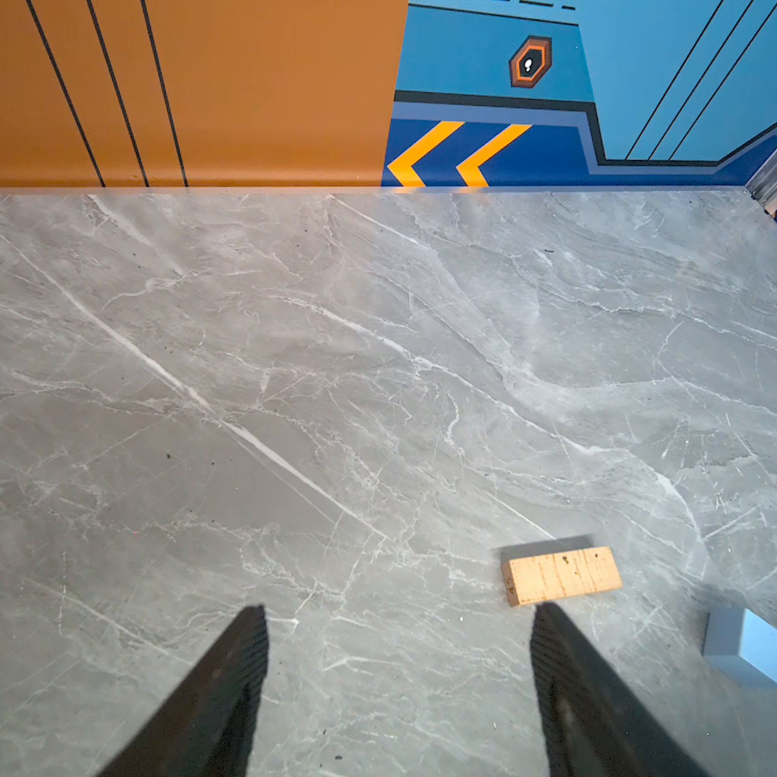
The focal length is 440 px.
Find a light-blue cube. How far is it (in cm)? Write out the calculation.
Position in the image: (747, 649)
Opposite edges: (743, 685), (749, 610)
Apparent size = √((749 − 743)² + (685 − 610)²) = 75 px
Real size ≈ 4.5 cm
Depth = focal length × real size / apparent size = 440 × 4.5 / 75 = 26.4 cm
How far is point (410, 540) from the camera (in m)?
0.288
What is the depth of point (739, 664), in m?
0.267
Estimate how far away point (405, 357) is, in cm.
36.0
